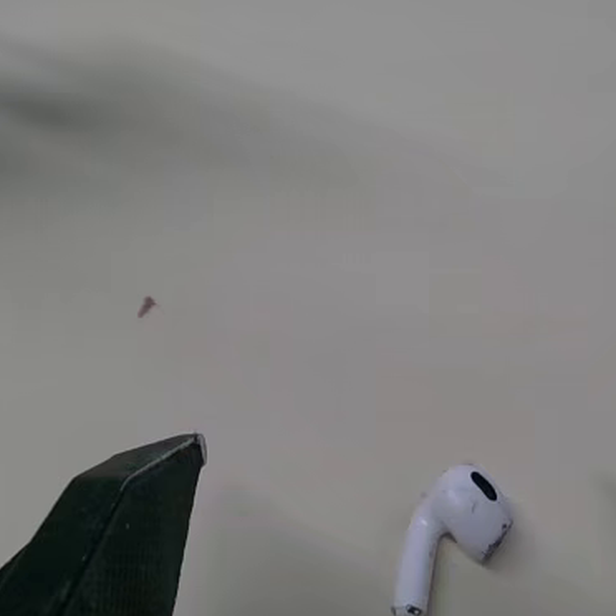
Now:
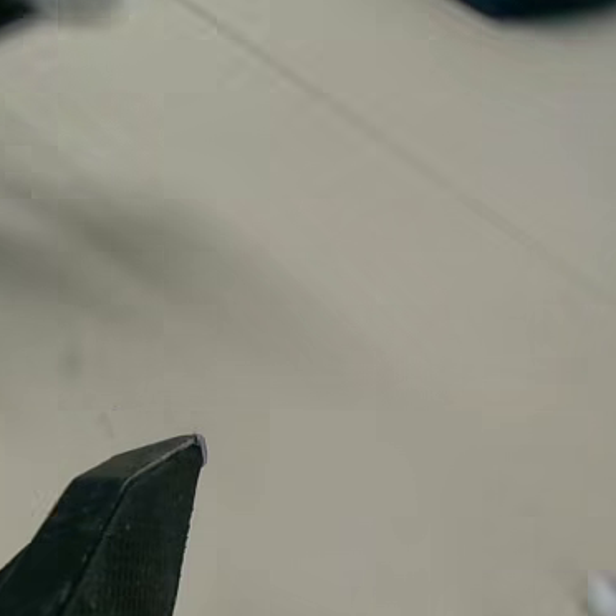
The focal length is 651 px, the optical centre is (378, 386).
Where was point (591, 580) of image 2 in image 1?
out of view
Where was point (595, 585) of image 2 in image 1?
out of view
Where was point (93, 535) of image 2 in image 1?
on the gripper
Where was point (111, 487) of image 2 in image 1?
on the gripper
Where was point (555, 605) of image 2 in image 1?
out of view
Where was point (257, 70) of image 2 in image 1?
out of view
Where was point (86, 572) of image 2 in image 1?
on the gripper
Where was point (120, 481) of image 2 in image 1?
on the gripper
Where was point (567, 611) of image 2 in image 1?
out of view
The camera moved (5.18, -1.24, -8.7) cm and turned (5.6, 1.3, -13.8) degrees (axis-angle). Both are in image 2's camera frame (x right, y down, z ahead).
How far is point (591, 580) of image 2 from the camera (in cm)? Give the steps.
Match in image 1: out of view, so can't triangulate
Estimated depth ~ 20.5 cm
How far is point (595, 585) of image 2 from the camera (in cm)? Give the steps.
Match in image 1: out of view, so can't triangulate
Estimated depth ~ 20.4 cm
